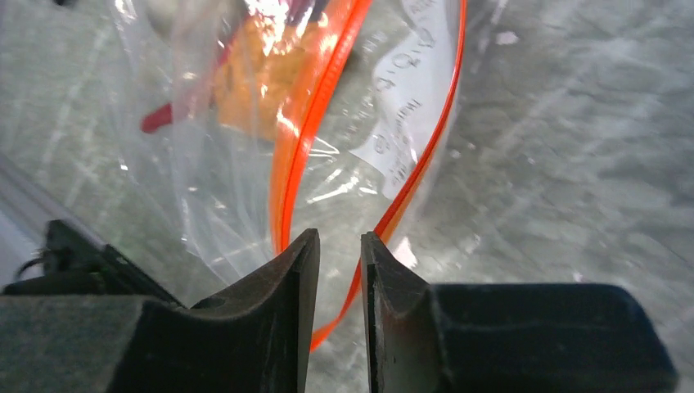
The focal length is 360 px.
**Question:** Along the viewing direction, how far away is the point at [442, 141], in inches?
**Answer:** 7.4

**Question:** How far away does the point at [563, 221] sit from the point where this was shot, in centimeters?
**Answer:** 16.5

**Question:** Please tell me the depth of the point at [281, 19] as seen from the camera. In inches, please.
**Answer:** 8.4

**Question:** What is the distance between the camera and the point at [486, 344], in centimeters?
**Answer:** 3.1

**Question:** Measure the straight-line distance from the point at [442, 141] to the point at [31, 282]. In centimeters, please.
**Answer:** 34.3

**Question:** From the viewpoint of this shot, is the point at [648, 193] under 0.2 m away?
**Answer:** yes

